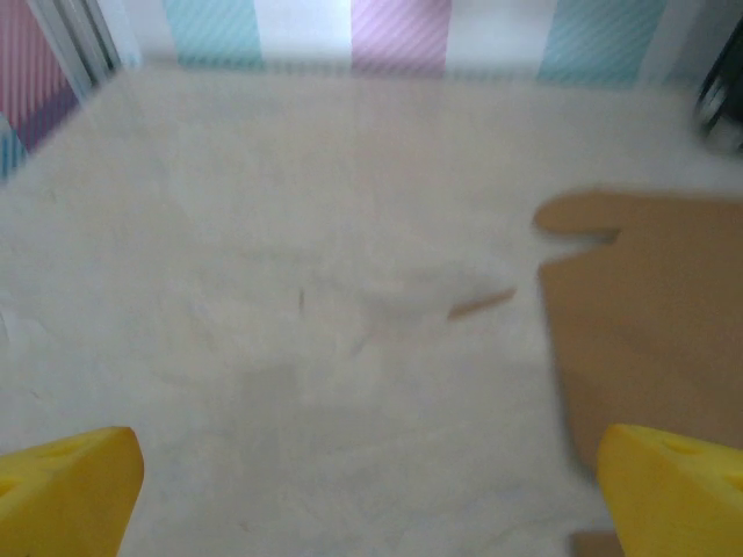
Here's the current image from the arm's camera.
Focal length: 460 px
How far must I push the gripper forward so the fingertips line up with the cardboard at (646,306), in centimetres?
13.5
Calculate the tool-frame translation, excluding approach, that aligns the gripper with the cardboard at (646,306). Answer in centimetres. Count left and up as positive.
-14.5, -4.2
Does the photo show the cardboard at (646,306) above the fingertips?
yes
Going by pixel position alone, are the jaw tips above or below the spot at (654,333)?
below
